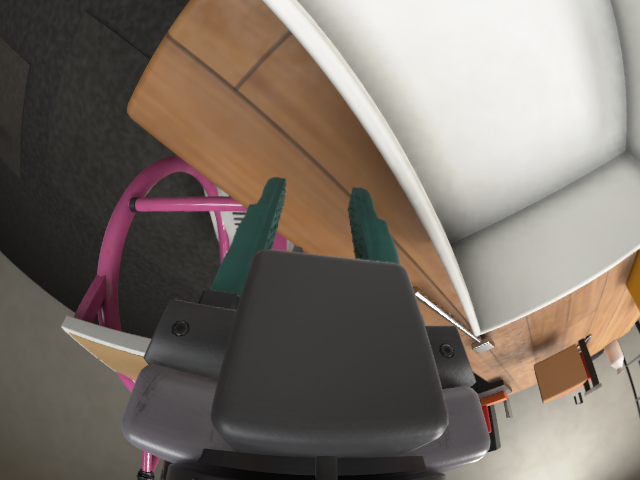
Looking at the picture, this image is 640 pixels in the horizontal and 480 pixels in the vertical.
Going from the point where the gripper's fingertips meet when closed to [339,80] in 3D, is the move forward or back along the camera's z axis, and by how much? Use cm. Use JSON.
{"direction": "back", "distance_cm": 7.9}

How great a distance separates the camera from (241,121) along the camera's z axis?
0.233m

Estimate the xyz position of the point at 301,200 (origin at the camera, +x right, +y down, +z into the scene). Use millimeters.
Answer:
(-21, -44, 296)

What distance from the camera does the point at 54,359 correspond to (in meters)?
2.209

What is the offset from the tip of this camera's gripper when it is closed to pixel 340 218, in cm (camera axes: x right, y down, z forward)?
(2.5, 0.4, 14.6)

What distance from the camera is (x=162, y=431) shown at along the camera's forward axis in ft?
0.114

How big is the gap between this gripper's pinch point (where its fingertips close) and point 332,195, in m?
0.126

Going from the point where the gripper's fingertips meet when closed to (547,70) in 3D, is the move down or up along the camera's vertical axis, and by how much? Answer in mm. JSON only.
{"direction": "up", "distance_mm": 135}

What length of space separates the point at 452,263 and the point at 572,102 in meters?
0.248

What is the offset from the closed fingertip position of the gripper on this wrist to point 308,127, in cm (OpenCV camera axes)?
(-1.0, -7.7, 7.0)

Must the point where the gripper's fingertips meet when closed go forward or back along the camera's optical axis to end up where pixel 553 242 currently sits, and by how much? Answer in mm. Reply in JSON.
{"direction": "forward", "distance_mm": 51}

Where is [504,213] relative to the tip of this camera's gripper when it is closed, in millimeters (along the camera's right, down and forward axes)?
(231, -4, 110)

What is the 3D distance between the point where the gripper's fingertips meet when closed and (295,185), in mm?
123

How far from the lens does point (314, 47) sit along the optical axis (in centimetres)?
7.8

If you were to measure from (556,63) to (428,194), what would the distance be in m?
0.209

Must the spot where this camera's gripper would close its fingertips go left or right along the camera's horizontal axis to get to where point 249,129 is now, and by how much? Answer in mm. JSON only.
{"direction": "left", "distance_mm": 67}

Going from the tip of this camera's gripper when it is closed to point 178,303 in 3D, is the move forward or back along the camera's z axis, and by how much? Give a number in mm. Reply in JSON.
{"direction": "back", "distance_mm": 105}

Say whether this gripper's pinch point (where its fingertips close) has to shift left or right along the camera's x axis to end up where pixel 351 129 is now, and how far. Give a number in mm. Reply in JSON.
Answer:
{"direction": "right", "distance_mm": 31}

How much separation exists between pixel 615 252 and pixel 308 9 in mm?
371

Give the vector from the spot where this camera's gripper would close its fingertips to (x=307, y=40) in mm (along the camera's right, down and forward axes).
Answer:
(-3, -42, -90)
